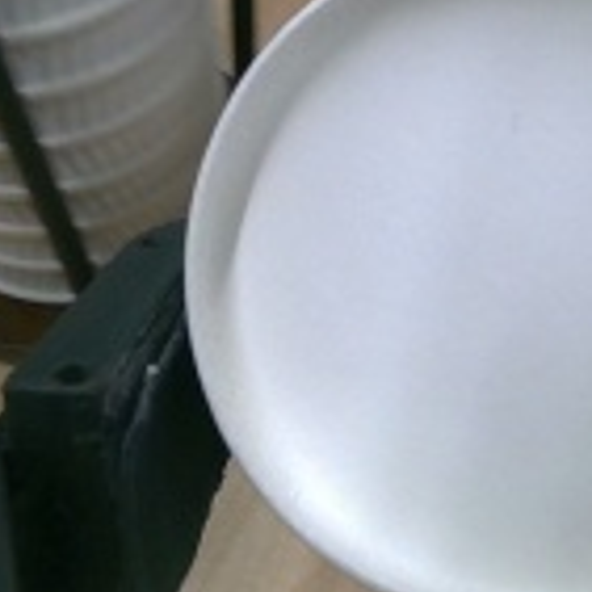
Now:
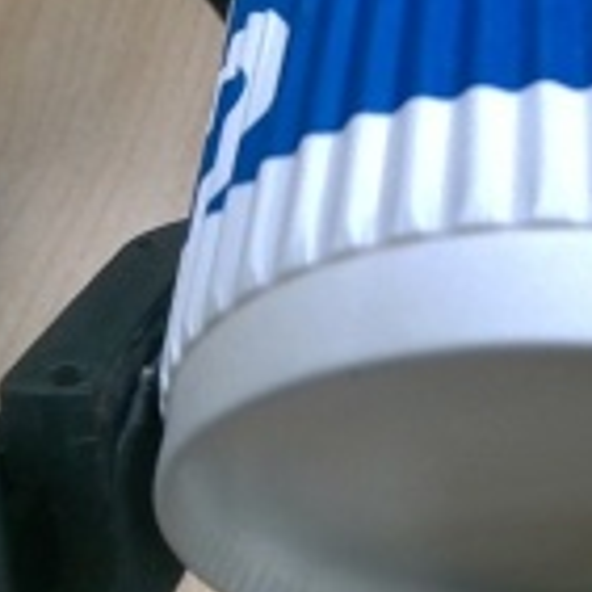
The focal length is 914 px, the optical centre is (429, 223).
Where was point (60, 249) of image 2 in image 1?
hidden
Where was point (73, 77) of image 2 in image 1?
hidden
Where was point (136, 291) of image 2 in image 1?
on the gripper
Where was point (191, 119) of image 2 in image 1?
hidden
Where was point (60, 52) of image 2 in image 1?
hidden
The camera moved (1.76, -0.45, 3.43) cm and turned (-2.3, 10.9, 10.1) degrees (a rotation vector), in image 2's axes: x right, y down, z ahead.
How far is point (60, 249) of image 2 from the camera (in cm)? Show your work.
Match in image 1: hidden, so can't triangulate
Estimated depth ~ 22.0 cm
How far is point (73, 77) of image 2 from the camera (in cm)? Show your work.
Match in image 1: hidden, so can't triangulate
Estimated depth ~ 24.9 cm
